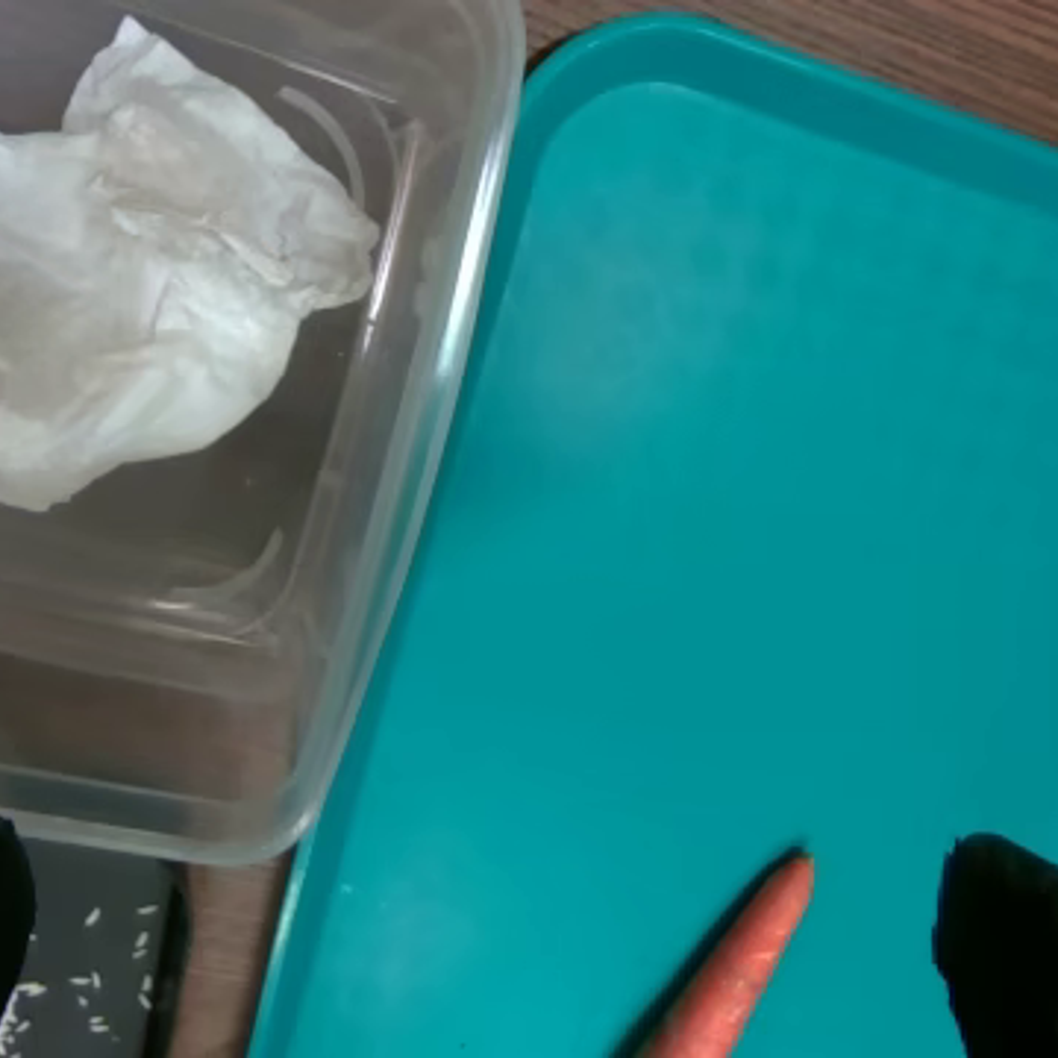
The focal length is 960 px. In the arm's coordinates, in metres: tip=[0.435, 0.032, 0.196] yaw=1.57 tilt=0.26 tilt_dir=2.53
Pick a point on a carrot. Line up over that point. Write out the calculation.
Carrot: pixel (736, 971)
Spot straight below the gripper: (410, 585)
Gap right in the picture ≈ 0.116 m
Gap up in the picture ≈ -0.169 m
Picture right, in the arm's axes = (cos(yaw), sin(yaw)) = (cos(1.57), sin(1.57)) = (0.001, 1.000)
Picture up, in the arm's axes = (-sin(yaw), cos(yaw)) = (-1.000, 0.001)
Move = gap right * picture right + gap up * picture up = 0.116 * (0.001, 1.000) + (-0.169) * (-1.000, 0.001) = (0.169, 0.116) m
Target = tip + move = (0.435, 0.032) + (0.169, 0.116) = (0.604, 0.148) m
Distance to move = sqrt(0.169^2 + 0.116^2) = 0.205 m
Lined up to begin with (within 0.02 m)? 0.205 >= 0.02, so no
